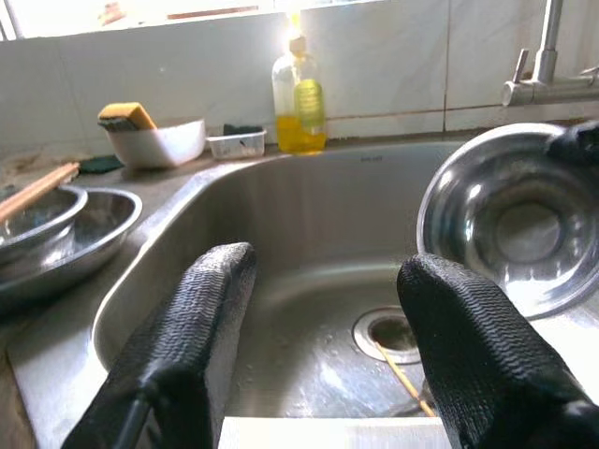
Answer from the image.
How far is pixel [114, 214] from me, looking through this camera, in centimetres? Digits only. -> 28.1
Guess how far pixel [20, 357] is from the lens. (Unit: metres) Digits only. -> 0.167
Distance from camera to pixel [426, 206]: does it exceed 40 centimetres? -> no
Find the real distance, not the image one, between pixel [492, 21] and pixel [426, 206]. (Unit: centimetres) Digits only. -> 42.6
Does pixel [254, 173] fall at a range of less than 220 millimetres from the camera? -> no
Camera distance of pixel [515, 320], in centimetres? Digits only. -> 6.5
